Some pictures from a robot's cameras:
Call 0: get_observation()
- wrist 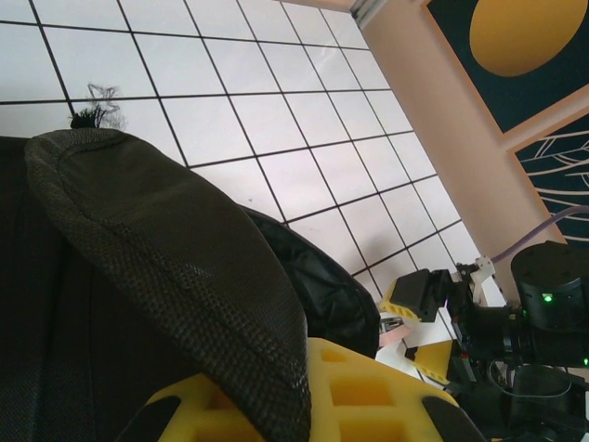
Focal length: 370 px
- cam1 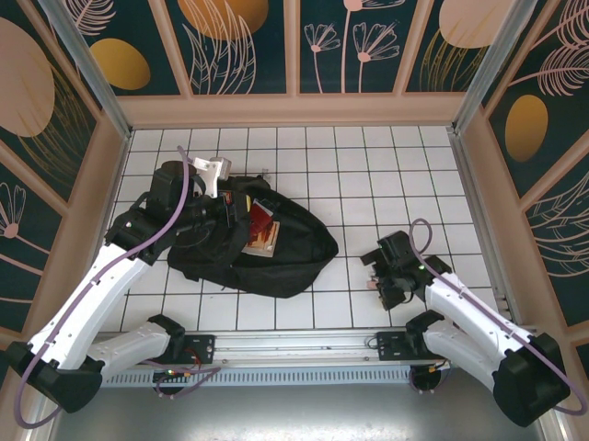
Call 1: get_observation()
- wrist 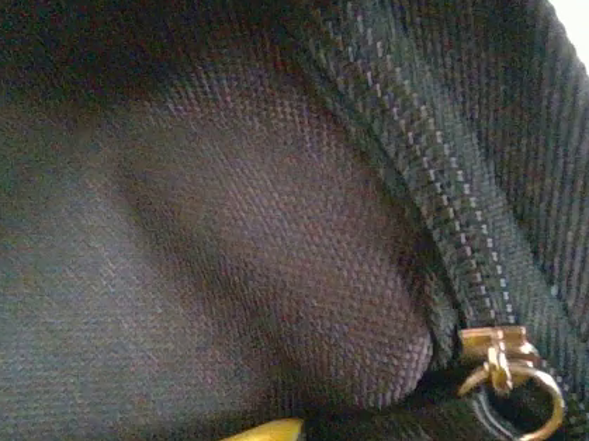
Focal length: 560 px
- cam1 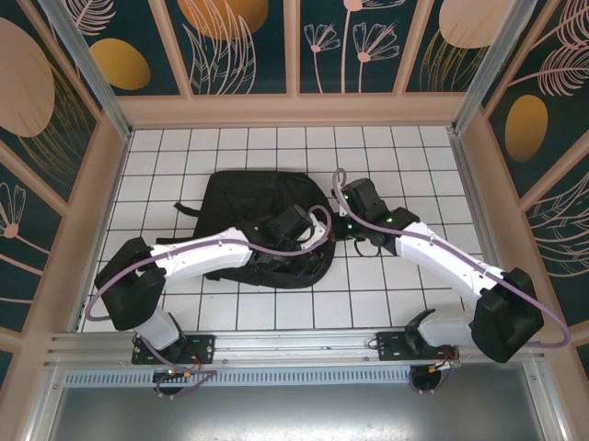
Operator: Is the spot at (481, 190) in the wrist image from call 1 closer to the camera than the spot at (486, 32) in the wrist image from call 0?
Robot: Yes.
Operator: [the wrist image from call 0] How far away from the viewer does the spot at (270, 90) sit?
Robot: ~56.5 centimeters.
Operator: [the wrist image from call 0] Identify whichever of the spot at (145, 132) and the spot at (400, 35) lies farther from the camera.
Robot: The spot at (400, 35).
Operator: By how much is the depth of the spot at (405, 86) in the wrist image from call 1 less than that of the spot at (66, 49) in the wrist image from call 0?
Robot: 33.8 centimeters.
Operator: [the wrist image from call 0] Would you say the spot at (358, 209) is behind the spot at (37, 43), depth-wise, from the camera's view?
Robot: Yes.
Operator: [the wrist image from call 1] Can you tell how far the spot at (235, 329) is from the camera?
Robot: ~9.4 centimeters.
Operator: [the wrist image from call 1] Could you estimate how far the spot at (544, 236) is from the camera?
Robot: ~7.2 centimeters.
